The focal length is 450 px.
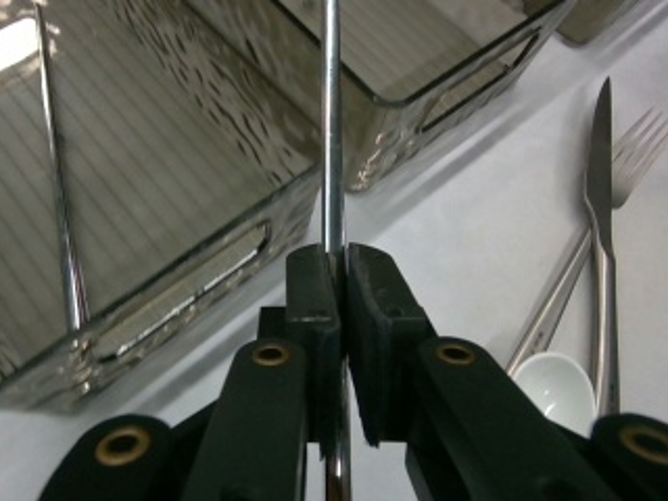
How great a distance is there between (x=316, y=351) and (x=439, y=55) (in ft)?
0.91

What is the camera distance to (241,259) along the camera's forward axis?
0.19 meters

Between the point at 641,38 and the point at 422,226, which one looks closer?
the point at 422,226

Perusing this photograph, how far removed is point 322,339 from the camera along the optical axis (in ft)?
0.25

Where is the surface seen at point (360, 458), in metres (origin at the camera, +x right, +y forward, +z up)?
(0.011, 0.204, -0.093)

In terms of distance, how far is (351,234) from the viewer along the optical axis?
24.7 cm

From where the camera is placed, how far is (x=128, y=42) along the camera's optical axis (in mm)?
272

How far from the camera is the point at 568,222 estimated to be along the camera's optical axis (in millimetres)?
270

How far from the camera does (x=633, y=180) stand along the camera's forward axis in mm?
288

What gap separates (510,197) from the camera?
10.65 inches

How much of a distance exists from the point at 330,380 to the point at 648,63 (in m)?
0.37

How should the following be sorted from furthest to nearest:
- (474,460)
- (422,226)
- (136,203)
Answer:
(422,226)
(136,203)
(474,460)

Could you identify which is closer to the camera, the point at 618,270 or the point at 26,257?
the point at 26,257

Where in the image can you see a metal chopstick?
(332,126)

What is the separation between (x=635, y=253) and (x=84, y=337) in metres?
0.28

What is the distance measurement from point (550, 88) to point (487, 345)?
18.3cm

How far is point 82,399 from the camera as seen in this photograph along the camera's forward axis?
0.18 meters

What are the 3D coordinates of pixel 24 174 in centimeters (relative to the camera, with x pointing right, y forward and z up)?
(-16.6, 23.0, 4.1)
